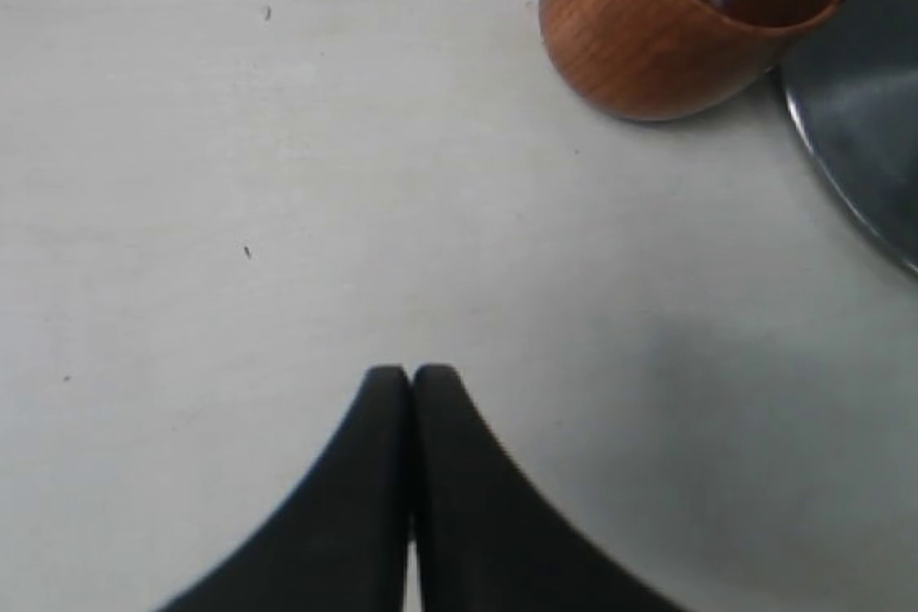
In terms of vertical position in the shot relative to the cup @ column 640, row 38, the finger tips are further down.
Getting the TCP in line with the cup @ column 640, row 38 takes 0.065 m right and 0.039 m up.
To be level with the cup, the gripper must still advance 0.128 m.
